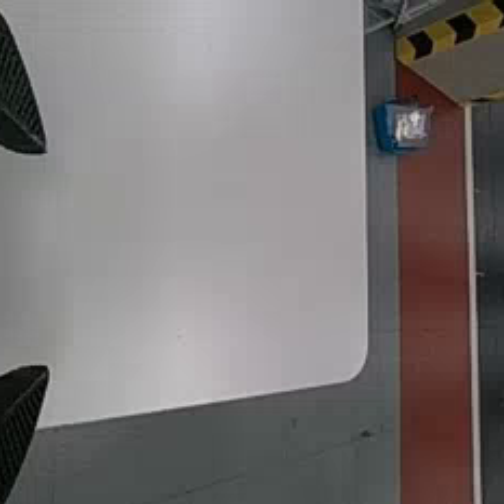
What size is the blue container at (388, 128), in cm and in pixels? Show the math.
Real size ≈ 20.3 cm
Opposite edges: (403, 102), (403, 150)
Size in the image = 150 - 102 = 48 px
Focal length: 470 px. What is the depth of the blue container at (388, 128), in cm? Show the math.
Distance = focal length · real size / size in the image = 470 · 20.3 / 48 = 198.8 cm
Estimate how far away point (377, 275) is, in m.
2.027
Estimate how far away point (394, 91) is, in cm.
223.9
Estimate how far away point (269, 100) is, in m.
0.403
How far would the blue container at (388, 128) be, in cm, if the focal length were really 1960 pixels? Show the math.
Distance = focal length · real size / size in the image = 1960 · 20.3 / 48 = 828.9 cm
